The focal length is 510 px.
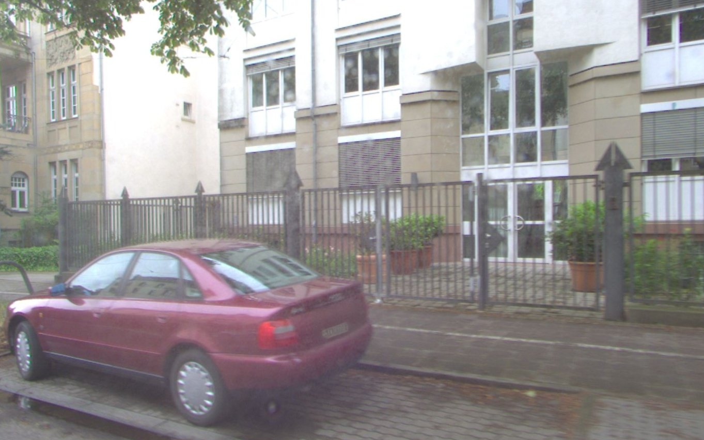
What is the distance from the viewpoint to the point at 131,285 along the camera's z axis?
460cm

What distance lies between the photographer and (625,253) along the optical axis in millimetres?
6916

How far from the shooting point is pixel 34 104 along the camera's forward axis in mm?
24287

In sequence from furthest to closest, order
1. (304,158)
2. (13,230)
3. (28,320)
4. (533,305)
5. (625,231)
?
(13,230), (304,158), (533,305), (625,231), (28,320)

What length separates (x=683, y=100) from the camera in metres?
11.5

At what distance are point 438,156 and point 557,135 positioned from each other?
4.88 metres

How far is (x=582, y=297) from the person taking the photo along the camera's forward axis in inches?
343

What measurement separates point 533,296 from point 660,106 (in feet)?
20.2

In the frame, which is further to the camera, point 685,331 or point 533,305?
point 533,305

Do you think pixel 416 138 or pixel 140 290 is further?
pixel 416 138

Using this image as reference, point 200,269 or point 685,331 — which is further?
point 685,331

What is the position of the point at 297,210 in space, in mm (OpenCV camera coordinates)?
(-1024, -165, 9577)

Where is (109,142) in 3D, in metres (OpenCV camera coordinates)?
(-10.83, -3.33, 22.64)

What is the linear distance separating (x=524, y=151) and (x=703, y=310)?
31.5 feet

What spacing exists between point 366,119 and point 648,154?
25.1ft

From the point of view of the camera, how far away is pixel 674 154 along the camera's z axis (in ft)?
38.2

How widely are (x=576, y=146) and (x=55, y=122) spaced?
73.3ft

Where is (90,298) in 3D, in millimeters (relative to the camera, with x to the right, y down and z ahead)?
(-2514, 723, 4851)

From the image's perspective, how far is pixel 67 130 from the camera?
23064mm

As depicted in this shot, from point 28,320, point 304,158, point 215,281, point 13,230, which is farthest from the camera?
point 13,230

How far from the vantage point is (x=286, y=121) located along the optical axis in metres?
17.2

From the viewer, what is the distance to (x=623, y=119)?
39.6 feet

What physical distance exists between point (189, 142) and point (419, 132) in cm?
1606
